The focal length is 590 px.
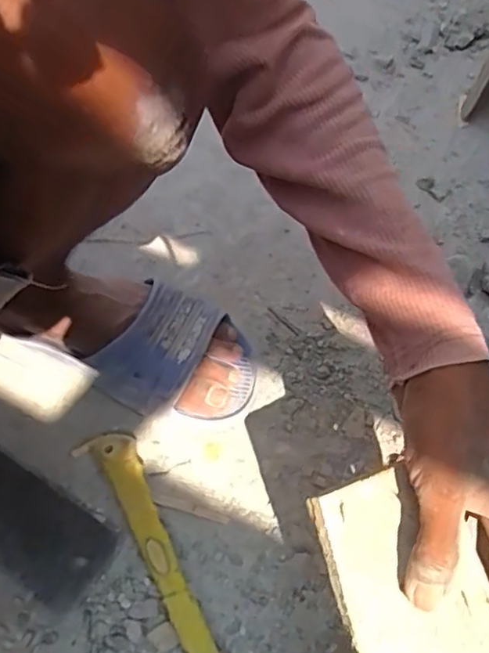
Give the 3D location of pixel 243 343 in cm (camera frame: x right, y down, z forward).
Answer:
(0.6, 1.6, 56.4)

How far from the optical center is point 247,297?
60.7 cm

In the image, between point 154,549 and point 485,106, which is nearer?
point 154,549

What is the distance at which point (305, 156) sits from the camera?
331mm

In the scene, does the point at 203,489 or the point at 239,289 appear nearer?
the point at 203,489

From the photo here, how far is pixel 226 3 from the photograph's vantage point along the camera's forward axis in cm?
29.1

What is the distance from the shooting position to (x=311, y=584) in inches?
18.00

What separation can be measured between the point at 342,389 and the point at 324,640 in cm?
20.5

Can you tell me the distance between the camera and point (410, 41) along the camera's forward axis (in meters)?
0.78

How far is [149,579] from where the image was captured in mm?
475

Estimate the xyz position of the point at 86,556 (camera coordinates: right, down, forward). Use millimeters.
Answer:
(-114, 177, 492)

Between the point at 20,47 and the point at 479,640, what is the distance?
31.3 cm

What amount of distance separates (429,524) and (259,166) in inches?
8.64

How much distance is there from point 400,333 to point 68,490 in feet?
1.11

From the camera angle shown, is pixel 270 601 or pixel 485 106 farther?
pixel 485 106

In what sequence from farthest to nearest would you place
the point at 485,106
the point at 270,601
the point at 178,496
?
the point at 485,106 > the point at 178,496 > the point at 270,601

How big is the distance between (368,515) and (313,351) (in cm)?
26.5

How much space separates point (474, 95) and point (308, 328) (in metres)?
0.34

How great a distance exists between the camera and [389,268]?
12.21 inches

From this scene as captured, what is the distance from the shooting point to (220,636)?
0.45 meters

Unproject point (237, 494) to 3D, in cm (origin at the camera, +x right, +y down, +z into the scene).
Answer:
(0.0, 14.1, 51.0)

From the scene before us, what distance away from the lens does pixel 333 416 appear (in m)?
0.53

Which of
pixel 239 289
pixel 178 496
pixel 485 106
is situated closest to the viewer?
pixel 178 496
